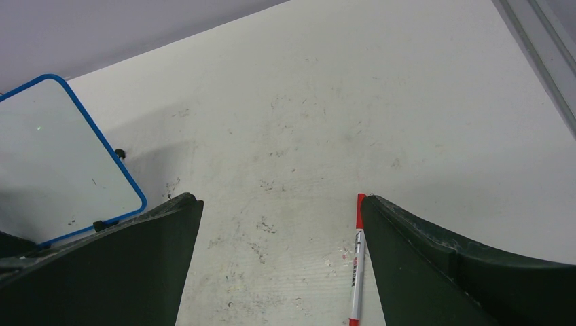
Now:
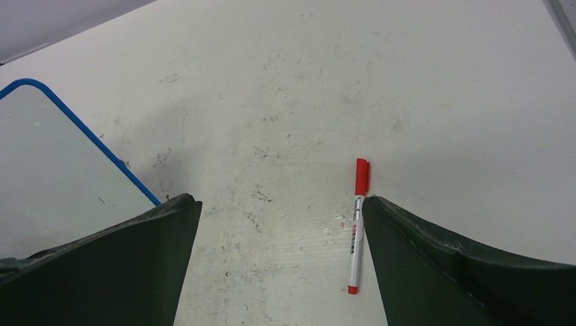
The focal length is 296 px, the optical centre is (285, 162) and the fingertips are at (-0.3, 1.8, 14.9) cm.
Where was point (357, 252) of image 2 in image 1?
[358, 284]
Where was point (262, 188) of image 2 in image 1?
[267, 220]
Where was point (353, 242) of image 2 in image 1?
[354, 275]
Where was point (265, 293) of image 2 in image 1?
[267, 324]
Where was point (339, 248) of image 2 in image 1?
[341, 280]
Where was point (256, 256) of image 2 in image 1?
[259, 286]
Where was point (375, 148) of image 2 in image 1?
[375, 184]
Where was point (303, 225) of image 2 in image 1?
[305, 257]
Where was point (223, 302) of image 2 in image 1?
out of view
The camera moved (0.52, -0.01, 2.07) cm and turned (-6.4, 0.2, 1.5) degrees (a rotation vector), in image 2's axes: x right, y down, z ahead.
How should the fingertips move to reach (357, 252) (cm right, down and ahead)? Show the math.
Match in image 1: (358, 284)
Lens distortion: small
Without the rotation = (358, 284) rotated by (6.4, -0.2, -1.5) degrees = (357, 245)
Shift in y = 245 - 252 = -7 px, too small to triangulate
Estimated depth ≈ 30.3 cm
Right of the camera = (x - centre x) * depth / focal length = (357 - 285) * 30.3 / 296 = 7.4 cm
Down from the camera = (y - centre y) * depth / focal length = (252 - 162) * 30.3 / 296 = 9.2 cm
Offset = (right, down, depth) - fingertips = (7.4, 9.2, 30.3) - (-0.3, 1.8, 14.9) = (7.7, 7.4, 15.4) cm
Between the fingers? no
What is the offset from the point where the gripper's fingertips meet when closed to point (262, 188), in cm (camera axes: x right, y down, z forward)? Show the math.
Match in image 1: (267, 220)
Lens distortion: small
Without the rotation = (267, 220) rotated by (6.4, -0.2, -1.5) degrees = (267, 187)
Shift in x = 267 - 262 = 5 px, too small to triangulate
Estimated depth ≈ 37.2 cm
Right of the camera = (x - centre x) * depth / focal length = (262 - 285) * 37.2 / 296 = -2.9 cm
Down from the camera = (y - centre y) * depth / focal length = (188 - 162) * 37.2 / 296 = 3.3 cm
Offset = (right, down, depth) - fingertips = (-2.9, 3.3, 37.2) - (-0.3, 1.8, 14.9) = (-2.6, 1.5, 22.3) cm
Between the fingers? no
